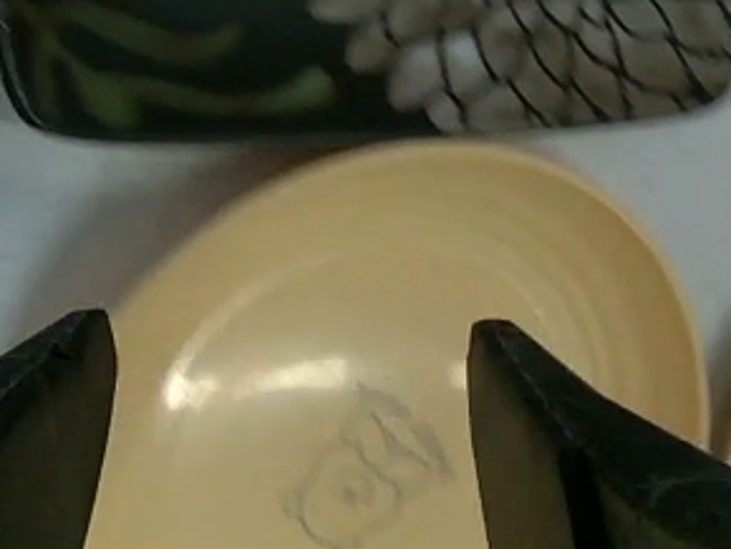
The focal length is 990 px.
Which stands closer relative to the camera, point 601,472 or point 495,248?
point 601,472

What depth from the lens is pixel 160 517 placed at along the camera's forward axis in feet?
0.81

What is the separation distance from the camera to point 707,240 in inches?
12.33

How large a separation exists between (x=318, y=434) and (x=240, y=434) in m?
0.02

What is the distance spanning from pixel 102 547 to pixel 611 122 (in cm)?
16.4

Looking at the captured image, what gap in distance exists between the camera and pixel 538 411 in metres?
0.10

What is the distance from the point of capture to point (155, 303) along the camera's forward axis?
0.705ft

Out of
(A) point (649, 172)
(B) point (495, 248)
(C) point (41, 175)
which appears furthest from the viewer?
(A) point (649, 172)

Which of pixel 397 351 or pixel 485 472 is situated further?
pixel 397 351

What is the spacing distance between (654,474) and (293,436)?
178 mm

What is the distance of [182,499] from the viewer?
0.25 meters

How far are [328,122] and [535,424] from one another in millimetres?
128

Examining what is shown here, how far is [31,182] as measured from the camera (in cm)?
21.5

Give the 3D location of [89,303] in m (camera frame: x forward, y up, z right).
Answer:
(0.229, -0.007, -0.064)

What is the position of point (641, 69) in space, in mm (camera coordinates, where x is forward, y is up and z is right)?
(256, 53, 71)

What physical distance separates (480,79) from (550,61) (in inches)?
0.86

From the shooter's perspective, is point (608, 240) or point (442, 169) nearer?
point (442, 169)

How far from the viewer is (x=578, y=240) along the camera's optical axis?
268 mm

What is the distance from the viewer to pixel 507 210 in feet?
0.84

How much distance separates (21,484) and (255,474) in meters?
0.15

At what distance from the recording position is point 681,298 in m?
0.28

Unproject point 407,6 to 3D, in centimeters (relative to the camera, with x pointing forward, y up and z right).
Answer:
(23.2, 6.4, 1.0)

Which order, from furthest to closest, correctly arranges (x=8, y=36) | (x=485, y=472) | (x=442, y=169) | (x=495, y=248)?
1. (x=495, y=248)
2. (x=442, y=169)
3. (x=8, y=36)
4. (x=485, y=472)
